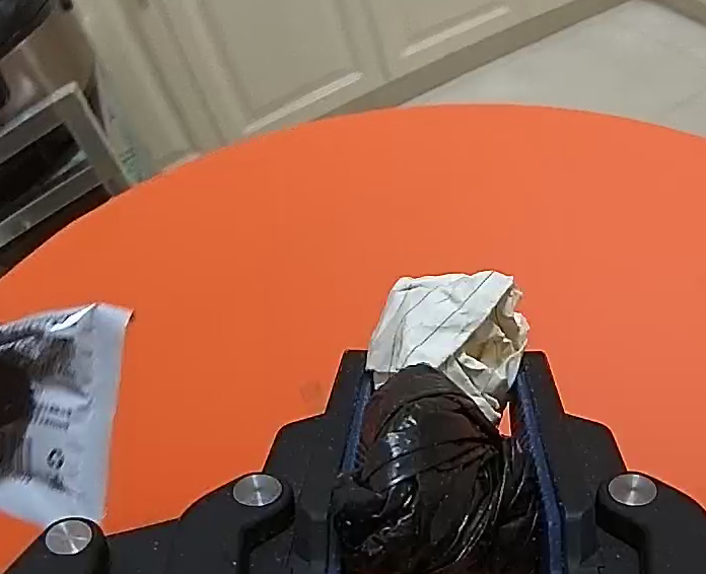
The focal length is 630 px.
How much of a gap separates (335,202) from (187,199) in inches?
3.37

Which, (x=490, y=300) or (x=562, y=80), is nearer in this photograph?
(x=490, y=300)

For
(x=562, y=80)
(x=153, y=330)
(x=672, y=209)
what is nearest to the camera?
(x=672, y=209)

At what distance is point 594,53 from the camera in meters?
1.401

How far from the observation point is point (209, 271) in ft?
0.893

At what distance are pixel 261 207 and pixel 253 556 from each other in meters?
0.226

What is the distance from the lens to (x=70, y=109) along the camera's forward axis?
588 mm

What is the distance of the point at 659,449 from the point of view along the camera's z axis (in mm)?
162

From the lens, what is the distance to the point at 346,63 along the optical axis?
4.375ft

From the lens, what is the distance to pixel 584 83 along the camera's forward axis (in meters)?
1.332

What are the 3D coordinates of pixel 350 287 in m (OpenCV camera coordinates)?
(-0.001, 0.000, 0.242)

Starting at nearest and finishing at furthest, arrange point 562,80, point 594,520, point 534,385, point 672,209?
point 594,520, point 534,385, point 672,209, point 562,80

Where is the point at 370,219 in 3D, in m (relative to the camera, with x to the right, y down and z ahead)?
(0.007, -0.028, 0.263)

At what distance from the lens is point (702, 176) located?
8.67 inches

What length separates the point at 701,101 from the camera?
1188 mm

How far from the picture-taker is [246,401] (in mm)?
221

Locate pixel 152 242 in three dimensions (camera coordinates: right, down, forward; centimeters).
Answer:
(-9.9, -2.0, 29.8)

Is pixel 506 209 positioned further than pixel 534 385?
Yes

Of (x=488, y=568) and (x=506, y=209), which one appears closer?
(x=488, y=568)

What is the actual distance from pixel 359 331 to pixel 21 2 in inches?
23.66

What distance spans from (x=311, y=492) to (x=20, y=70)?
2.155 ft

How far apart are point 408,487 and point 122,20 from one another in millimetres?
1210

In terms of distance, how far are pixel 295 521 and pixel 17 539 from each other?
7.39 inches
